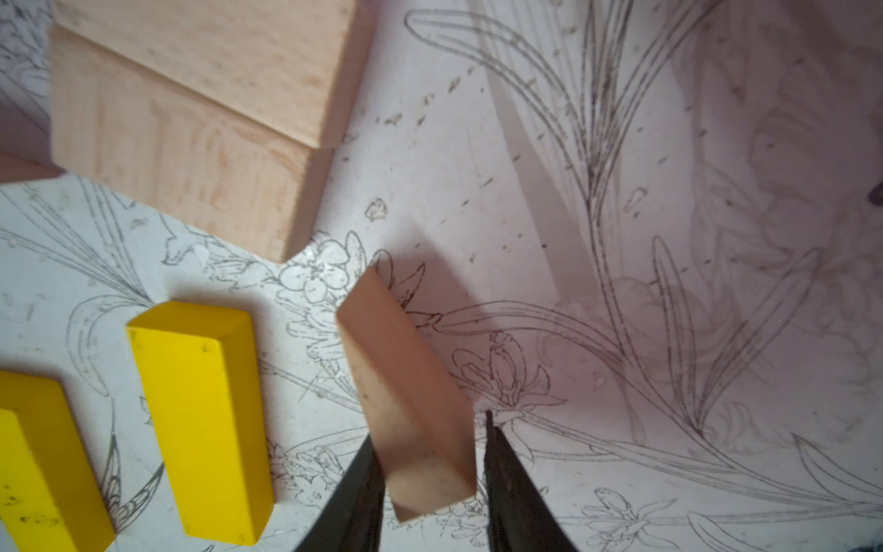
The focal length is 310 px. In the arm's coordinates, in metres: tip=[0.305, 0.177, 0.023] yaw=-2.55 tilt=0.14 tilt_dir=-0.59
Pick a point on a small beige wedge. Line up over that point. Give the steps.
Small beige wedge: at (411, 406)
Going straight down, the gripper lands at: (436, 447)
Gap right in the image ≈ -0.006 m
Gap up in the image ≈ 0.026 m
Image right, in the arm's axes = (cos(yaw), sin(yaw)) = (cos(-2.55), sin(-2.55)) = (-0.830, -0.558)
Image up, in the arm's axes = (-sin(yaw), cos(yaw)) = (0.558, -0.830)
Move = gap right × image right + gap up × image up = -0.006 × (-0.830, -0.558) + 0.026 × (0.558, -0.830) = (0.019, -0.018) m
Goal = tip + move = (0.305, 0.177) + (0.019, -0.018) = (0.324, 0.159) m
Length of the move = √(0.019² + (-0.018)²) = 0.026 m
Already lined up (within 0.02 m)? 0.026 ≥ 0.02, so no
